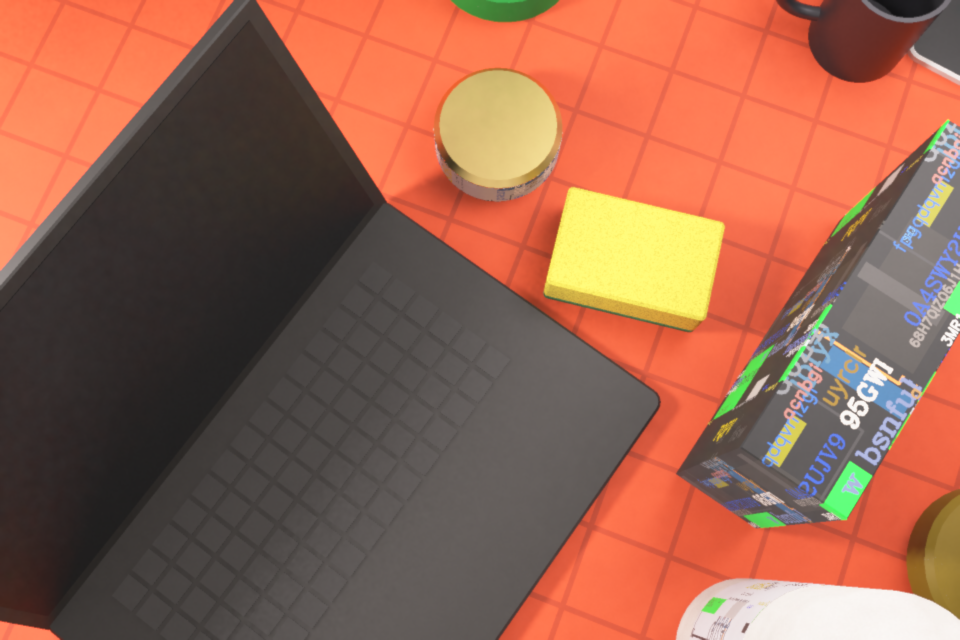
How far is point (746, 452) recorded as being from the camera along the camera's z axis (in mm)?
503

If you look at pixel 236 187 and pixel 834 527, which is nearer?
pixel 236 187

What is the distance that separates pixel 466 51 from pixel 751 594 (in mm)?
410

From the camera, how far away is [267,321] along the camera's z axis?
0.655 meters

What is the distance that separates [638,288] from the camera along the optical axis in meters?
0.653

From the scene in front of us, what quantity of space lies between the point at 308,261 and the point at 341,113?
124 mm

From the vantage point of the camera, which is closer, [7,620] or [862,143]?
[7,620]

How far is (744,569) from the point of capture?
0.654 meters

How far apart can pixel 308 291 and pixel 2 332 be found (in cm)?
22.0

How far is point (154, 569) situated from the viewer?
64.1 centimetres

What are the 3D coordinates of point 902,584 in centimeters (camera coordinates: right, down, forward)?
(26.5, 16.6, 65.2)

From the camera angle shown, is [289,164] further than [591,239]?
No

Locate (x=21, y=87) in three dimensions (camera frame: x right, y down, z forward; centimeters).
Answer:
(-31.9, -16.2, 72.5)

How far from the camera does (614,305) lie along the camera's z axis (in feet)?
2.187

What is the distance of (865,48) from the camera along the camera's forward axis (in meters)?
0.682

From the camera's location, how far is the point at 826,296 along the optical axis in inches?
21.54

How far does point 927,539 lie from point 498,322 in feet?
0.961
